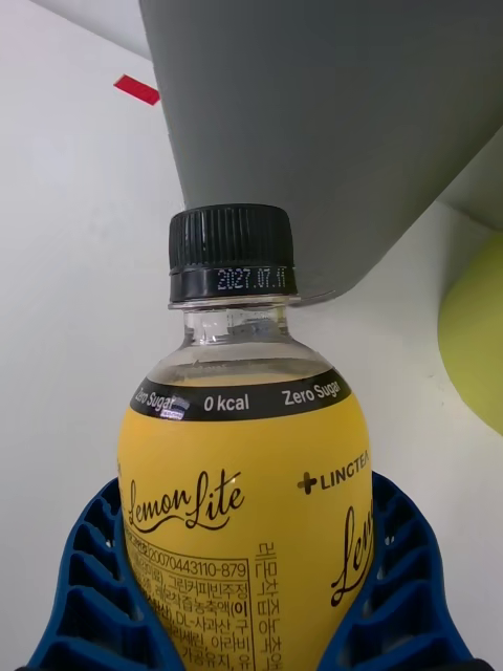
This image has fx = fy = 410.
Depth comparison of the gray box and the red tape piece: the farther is the red tape piece.
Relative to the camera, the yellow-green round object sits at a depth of 26.5 cm.
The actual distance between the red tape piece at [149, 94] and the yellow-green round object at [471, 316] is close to 34.4 cm.
